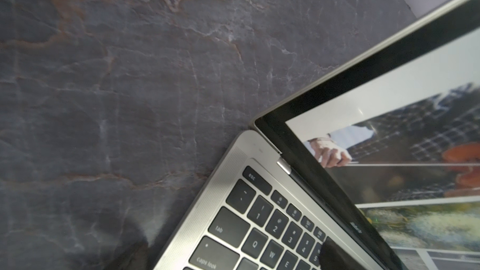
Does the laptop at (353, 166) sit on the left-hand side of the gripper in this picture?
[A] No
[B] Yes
[A]
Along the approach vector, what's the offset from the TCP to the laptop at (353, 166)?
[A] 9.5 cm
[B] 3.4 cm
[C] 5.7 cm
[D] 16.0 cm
[B]
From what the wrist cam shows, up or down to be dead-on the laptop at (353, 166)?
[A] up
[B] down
[A]
